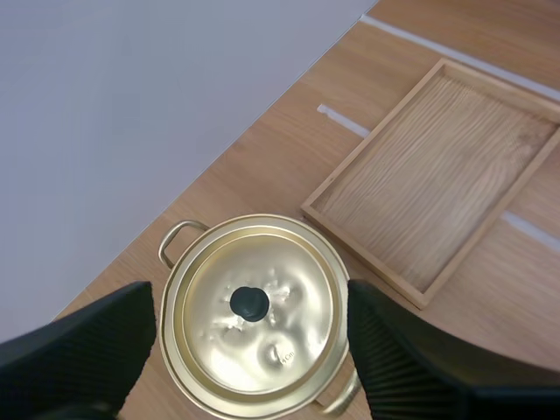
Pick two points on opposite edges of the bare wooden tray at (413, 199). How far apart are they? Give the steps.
Real span ≈ 15.8 cm
Edges: (383, 120), (499, 215)
Apparent span = √((499 − 383)² + (215 − 120)²) = 150 px
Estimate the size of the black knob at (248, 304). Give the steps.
Real span ≈ 2.5 cm
Edges: (244, 318), (254, 288)
Apparent span = √((254 − 244)² + (318 − 288)²) = 32 px
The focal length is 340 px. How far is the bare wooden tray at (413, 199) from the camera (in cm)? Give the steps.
Distance = focal length × real span / apparent span = 340 × 15.8 / 150 = 35.8 cm
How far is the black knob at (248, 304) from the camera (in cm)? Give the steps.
Distance = focal length × real span / apparent span = 340 × 2.5 / 32 = 26.6 cm
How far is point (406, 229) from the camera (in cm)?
35.6
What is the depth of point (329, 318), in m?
0.277
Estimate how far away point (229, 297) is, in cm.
29.7
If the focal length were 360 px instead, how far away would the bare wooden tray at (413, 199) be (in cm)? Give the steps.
Distance = focal length × real span / apparent span = 360 × 15.8 / 150 = 37.9 cm
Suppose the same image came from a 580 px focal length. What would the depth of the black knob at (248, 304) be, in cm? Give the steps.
Distance = focal length × real span / apparent span = 580 × 2.5 / 32 = 45.3 cm
